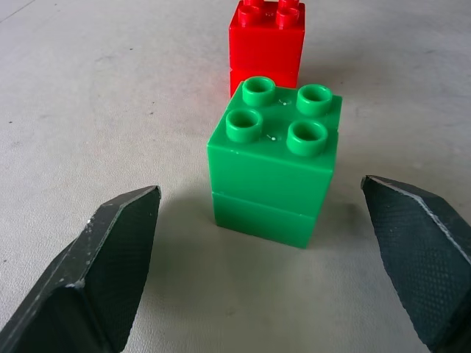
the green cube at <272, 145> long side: 0.047 metres
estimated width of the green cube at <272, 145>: 0.031 metres
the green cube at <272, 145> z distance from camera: 0.072 metres
